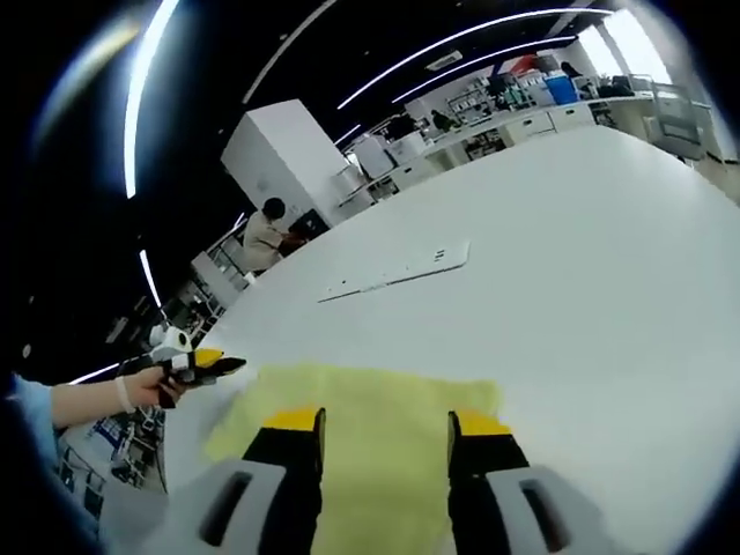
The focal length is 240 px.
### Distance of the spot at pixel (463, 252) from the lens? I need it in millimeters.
approx. 293 mm

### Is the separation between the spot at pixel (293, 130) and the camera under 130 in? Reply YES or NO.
YES

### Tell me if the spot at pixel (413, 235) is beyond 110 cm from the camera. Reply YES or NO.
NO

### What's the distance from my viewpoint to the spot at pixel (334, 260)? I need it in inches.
approx. 24.8 in

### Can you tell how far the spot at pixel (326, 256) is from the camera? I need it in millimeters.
approx. 732 mm

